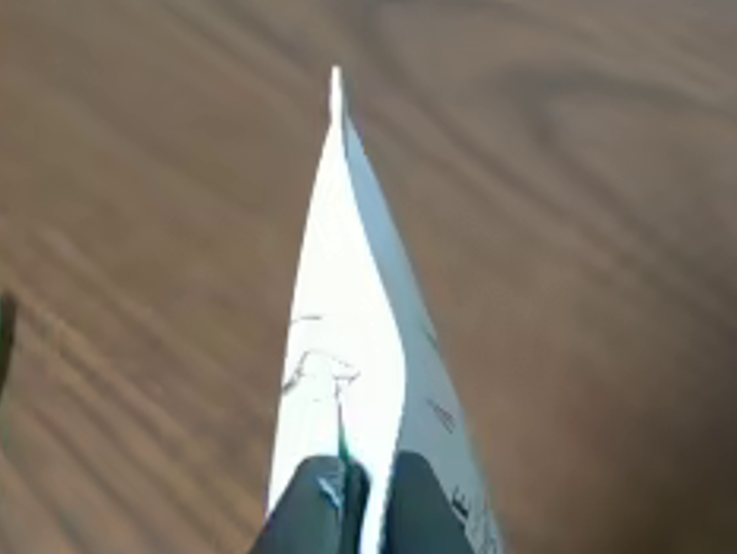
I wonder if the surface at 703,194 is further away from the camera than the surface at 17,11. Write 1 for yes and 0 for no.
0
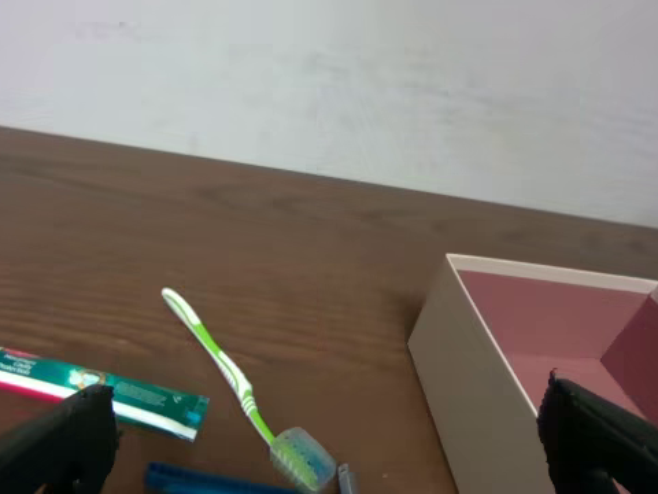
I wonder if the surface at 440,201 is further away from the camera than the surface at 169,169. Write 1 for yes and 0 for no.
1
